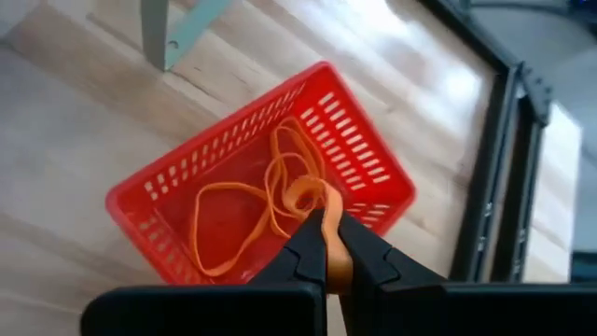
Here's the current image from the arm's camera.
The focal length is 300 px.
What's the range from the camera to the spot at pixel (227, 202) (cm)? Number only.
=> 21.0
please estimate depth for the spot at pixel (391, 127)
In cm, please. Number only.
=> 29.0
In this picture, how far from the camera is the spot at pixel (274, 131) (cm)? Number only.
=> 22.8
